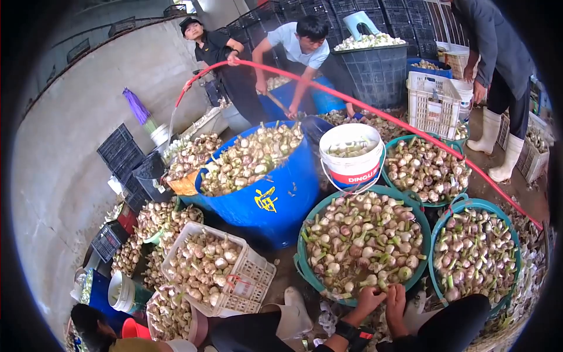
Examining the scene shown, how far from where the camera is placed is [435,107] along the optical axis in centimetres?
69.1

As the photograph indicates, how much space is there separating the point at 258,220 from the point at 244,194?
0.497 feet

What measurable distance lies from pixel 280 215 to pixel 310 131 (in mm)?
835

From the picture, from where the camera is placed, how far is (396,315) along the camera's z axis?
0.290m

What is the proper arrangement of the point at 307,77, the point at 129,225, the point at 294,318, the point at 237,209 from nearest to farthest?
the point at 294,318, the point at 237,209, the point at 307,77, the point at 129,225

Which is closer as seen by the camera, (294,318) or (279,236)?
(294,318)

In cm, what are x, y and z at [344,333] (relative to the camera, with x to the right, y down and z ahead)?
(13.1, 33.2, 29.3)

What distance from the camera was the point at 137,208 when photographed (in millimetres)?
1458

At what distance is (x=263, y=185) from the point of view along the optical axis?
66.3 cm

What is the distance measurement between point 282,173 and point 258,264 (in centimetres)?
41.2

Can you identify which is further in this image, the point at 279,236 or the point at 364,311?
the point at 279,236

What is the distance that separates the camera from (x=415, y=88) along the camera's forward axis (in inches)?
39.72

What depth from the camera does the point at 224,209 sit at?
2.368 ft

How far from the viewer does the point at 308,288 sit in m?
0.710

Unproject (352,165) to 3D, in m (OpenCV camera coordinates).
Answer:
(0.285, -0.090, 0.742)

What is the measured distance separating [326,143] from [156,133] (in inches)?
72.36

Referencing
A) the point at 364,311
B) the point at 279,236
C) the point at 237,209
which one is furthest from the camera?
the point at 279,236

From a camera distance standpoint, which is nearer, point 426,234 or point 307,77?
point 426,234

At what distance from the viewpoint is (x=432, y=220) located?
28.12 inches

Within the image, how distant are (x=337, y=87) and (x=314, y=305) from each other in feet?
5.945

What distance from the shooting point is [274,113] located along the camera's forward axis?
1.335m

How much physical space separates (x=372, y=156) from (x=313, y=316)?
2.410 feet

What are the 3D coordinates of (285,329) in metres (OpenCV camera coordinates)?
(-0.002, 0.428, 0.419)
